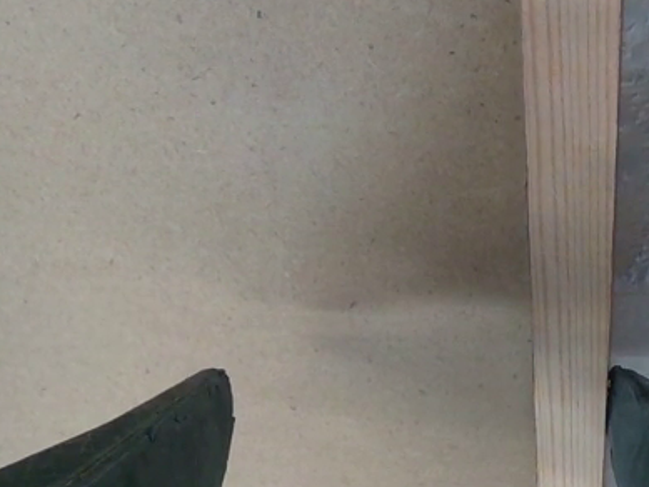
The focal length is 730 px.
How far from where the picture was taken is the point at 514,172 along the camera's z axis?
134 mm

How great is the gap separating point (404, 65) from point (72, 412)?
0.16 metres

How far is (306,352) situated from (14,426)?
11.9 cm

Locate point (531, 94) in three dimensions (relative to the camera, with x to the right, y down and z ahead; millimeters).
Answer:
(34, -25, 117)

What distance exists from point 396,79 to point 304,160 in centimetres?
2.9

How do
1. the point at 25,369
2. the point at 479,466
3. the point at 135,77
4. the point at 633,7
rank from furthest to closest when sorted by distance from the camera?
the point at 25,369 > the point at 479,466 > the point at 135,77 > the point at 633,7

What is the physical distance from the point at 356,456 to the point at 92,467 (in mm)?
114

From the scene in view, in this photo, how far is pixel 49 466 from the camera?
0.10m

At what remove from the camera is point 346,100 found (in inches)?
5.55

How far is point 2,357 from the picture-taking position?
0.759 ft

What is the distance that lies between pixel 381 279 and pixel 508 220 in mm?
34

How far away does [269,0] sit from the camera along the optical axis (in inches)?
5.36

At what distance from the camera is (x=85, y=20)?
0.16 metres

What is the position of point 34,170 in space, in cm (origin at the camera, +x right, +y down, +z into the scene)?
(-7.0, -1.7, 18.7)

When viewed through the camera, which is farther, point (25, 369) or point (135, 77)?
point (25, 369)

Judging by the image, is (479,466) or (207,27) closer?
(207,27)

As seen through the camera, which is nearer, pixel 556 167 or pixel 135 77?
pixel 556 167

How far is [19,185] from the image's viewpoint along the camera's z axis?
19.3cm

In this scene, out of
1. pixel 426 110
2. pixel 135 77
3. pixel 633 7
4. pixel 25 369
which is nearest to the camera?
pixel 633 7

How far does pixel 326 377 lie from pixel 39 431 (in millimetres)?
111

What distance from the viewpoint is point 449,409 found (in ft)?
0.57

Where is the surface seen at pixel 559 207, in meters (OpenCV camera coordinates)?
(0.042, -0.006, 0.124)

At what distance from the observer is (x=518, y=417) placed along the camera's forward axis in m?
0.17
